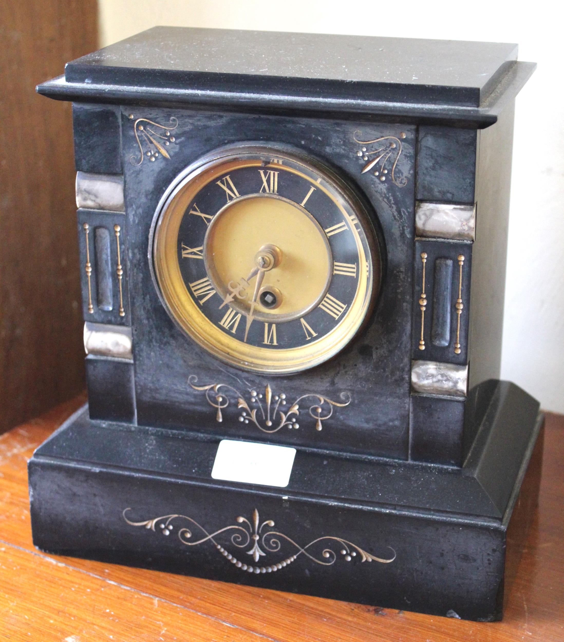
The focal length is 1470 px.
(1) In the actual world, the clock base plinth seen at (x=299, y=520) is how far from the clock top slab seen at (x=300, y=72) (meters)? Tell me briefly.
Solution: Best guess: 0.220 metres.
(2) I'd like to know the distance between the enamel dial seen at (x=264, y=259) and the grey marble block seen at (x=445, y=221). In meters, please. Tell me briefly.
Solution: I get 0.091 metres.
(3) Taking 0.39 metres as the threshold, is the clock top slab seen at (x=300, y=72) beyond it from the camera? Reply YES or NO.
Solution: YES
